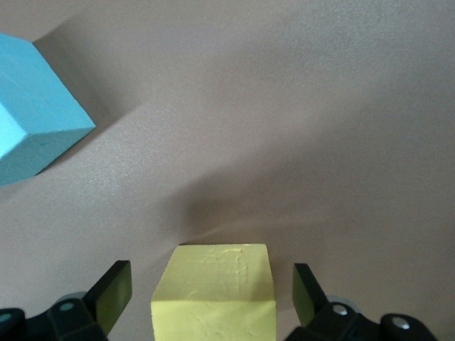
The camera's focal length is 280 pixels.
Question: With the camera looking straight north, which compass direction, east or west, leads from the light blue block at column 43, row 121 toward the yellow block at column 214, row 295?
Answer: east

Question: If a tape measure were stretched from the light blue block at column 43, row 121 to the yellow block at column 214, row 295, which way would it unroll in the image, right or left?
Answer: right

